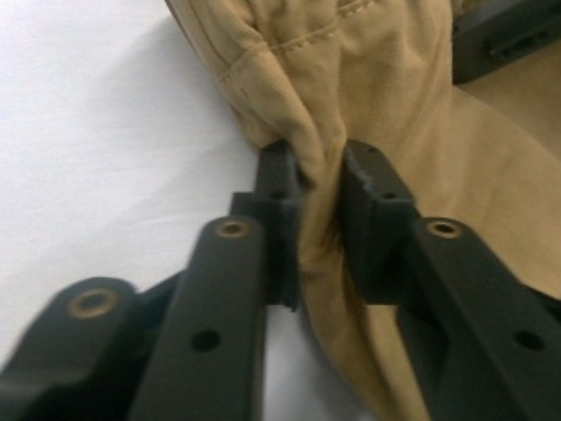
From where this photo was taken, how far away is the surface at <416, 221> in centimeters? That's 7.0 cm.
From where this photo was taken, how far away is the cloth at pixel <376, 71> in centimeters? That's 9.6 cm.
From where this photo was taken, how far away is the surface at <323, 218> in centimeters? That's 9.1 cm.
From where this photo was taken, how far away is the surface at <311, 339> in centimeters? That's 9.5 cm.
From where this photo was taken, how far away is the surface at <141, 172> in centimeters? That's 10.4 cm.
